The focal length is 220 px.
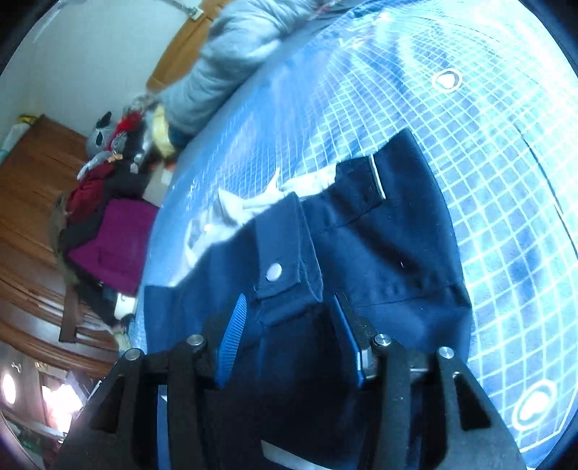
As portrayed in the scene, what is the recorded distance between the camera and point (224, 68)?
653mm

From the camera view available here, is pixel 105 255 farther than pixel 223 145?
Yes

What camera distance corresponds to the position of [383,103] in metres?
0.19

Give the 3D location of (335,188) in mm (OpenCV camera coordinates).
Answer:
(41, -44, 181)

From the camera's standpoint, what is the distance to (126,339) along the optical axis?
2.666 ft

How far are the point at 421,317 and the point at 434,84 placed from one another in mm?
220

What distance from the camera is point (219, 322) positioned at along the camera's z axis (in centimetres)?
8.7

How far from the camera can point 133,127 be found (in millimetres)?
1115

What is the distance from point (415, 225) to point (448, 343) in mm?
78

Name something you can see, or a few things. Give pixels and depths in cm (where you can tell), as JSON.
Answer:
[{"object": "metal snap", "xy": [275, 272]}, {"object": "grey quilt", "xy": [224, 62], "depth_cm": 62.5}, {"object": "sheet", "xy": [470, 145]}, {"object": "trousers", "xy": [390, 253], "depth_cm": 13.4}, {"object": "magenta cloth", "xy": [116, 246], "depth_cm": 89.9}, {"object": "wooden wardrobe", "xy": [33, 188]}]

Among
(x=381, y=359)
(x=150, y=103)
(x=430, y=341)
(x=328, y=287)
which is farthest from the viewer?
(x=150, y=103)

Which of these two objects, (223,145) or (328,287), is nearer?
(328,287)

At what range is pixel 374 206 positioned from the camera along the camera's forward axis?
0.15m

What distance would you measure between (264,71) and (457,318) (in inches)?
32.55

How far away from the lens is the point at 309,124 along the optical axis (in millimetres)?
266

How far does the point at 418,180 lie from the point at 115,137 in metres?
1.89

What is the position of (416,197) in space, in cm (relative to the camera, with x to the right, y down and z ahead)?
(8.9, -3.0, 13.0)

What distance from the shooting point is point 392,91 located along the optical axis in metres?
0.18
